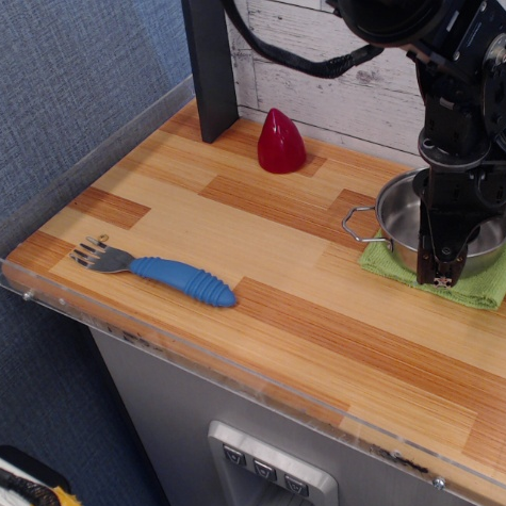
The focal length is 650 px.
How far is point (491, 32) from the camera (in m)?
0.291
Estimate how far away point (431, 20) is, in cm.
24.0
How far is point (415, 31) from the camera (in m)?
0.243
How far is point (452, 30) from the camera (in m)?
0.282
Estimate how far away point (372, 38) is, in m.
0.253
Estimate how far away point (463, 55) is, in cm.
28.5
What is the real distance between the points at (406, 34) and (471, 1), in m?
0.052
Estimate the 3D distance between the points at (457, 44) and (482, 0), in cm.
2.0
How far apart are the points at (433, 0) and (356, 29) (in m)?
0.034
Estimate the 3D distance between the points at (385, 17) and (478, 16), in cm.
5.6
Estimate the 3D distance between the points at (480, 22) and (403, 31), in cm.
5.4
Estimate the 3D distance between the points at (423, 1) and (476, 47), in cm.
6.2
